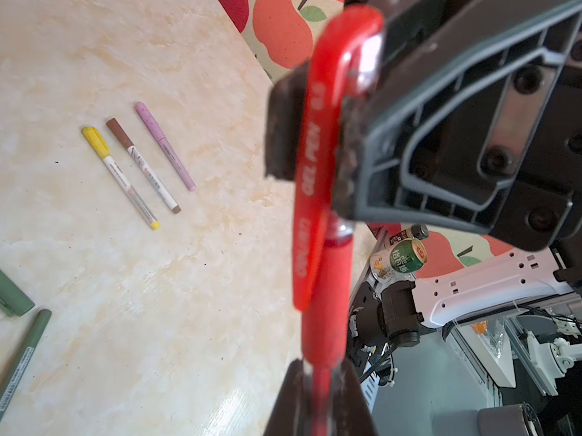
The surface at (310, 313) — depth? Somewhere near 2.7 inches.
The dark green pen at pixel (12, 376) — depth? Somewhere near 11.3 inches.
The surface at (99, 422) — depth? Somewhere near 12.6 inches.
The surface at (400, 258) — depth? Somewhere near 25.8 inches.
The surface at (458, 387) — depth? Somewhere near 30.2 inches.
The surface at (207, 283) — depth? Somewhere near 17.3 inches.
